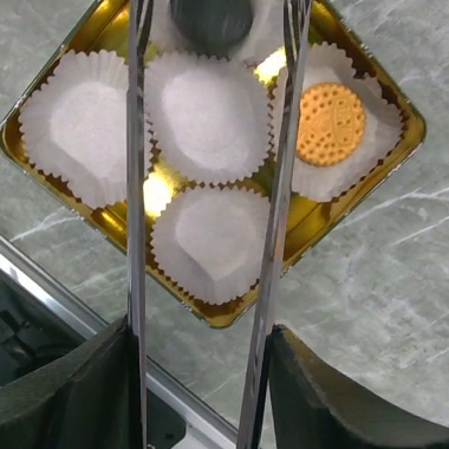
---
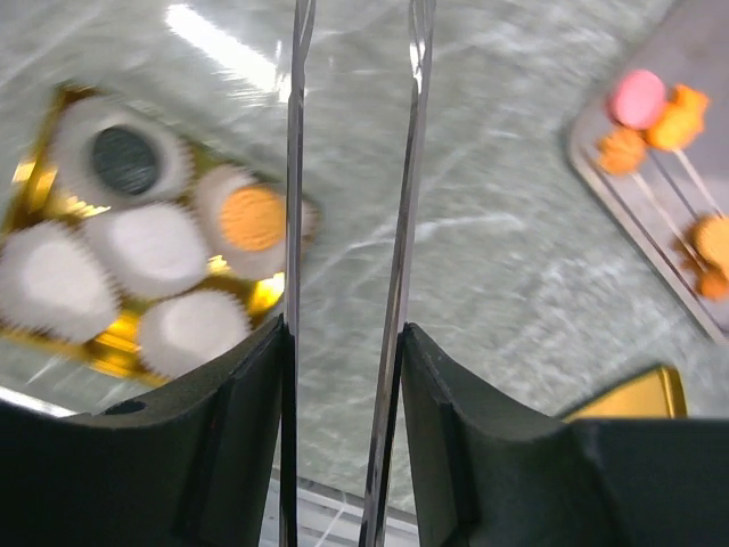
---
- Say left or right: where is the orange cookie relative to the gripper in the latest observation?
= left
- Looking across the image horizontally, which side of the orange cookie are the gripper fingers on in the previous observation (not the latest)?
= left
